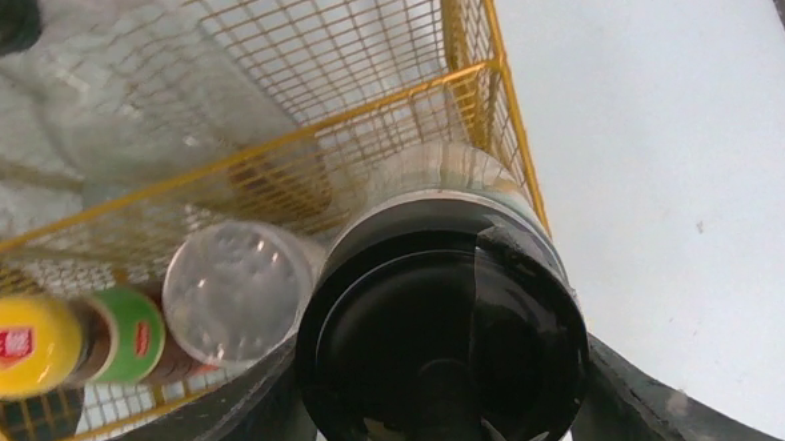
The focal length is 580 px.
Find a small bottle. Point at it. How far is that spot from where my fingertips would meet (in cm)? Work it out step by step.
Where the fingertips would meet: pixel (445, 342), depth ≈ 14.9 cm
Small bottle: pixel (44, 341), depth ≈ 18.2 cm
Forward = object depth - fingertip depth = 18.2 - 14.9 = 3.3 cm
Right of the fingertips ≈ -12.9 cm
Down from the fingertips ≈ 0.4 cm
Distance = √(forward² + right² + down²) = √(3.3² + (-12.9)² + 0.4²) = 13.3 cm
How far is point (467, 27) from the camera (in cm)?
31.8
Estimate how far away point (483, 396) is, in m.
0.116
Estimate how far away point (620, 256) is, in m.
0.400
